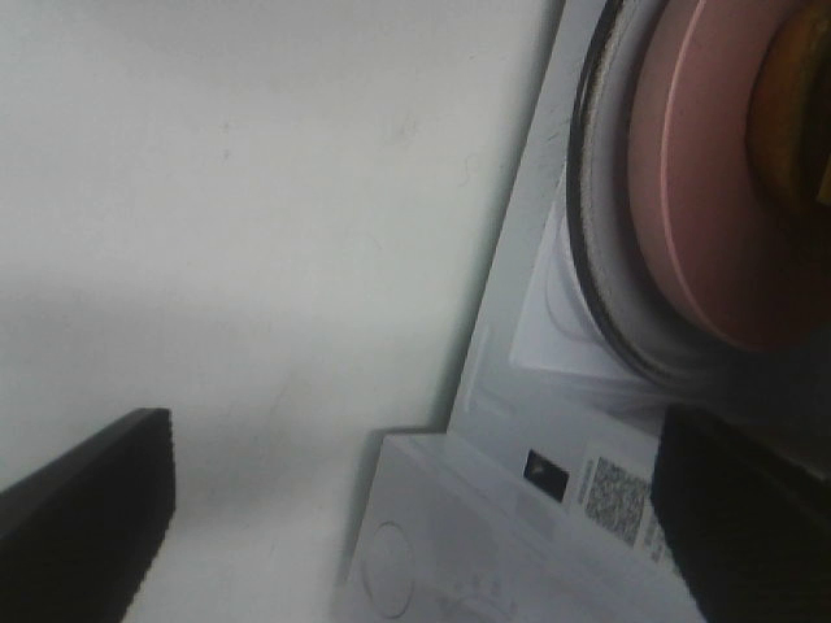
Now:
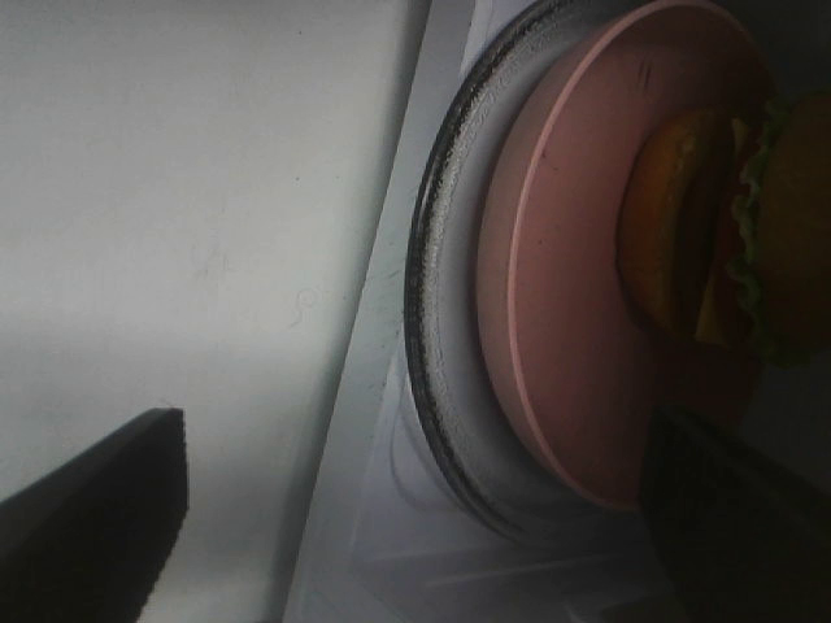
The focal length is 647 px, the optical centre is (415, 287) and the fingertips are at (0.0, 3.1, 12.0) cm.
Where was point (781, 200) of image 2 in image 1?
out of view
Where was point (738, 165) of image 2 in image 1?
out of view
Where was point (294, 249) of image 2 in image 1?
[465, 121]
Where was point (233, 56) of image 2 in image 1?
out of view
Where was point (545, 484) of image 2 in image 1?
[674, 340]
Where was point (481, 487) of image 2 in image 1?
[620, 325]
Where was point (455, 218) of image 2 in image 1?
[611, 86]
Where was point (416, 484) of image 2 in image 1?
[564, 317]
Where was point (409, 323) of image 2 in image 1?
[572, 166]
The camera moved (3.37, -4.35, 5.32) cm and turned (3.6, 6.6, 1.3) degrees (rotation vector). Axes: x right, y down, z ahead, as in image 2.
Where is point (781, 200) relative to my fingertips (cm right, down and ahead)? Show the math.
In image 1: out of view, so can't triangulate
Depth by eye ≈ 23.8 cm
Right of the camera ≈ 13.3 cm
Down from the camera ≈ -3.1 cm
Offset = (right, down, depth) - fingertips = (13.3, -3.1, 23.8) - (0.0, 3.1, 12.0) = (13.3, -6.2, 11.8) cm
Between the fingers? no
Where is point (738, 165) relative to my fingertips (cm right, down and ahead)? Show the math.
In image 1: out of view, so can't triangulate
Depth by eye ≈ 26.2 cm
Right of the camera ≈ 12.9 cm
Down from the camera ≈ -4.9 cm
Offset = (right, down, depth) - fingertips = (12.9, -4.9, 26.2) - (0.0, 3.1, 12.0) = (12.9, -8.0, 14.2) cm
Between the fingers? no
